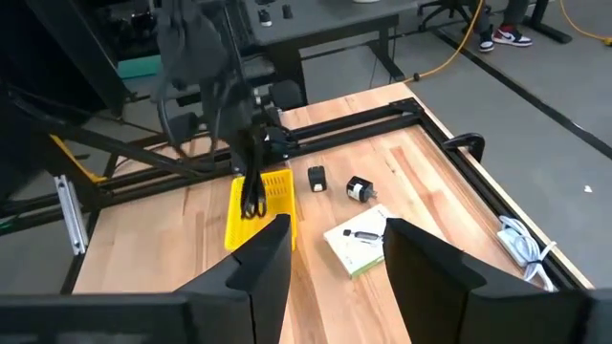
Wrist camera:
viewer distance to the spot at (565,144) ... 173 cm
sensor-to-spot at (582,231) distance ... 136 cm
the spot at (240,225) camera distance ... 54 cm
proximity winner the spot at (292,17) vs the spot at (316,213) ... The spot at (316,213)
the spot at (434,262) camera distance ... 7 cm
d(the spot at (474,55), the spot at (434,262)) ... 299 cm
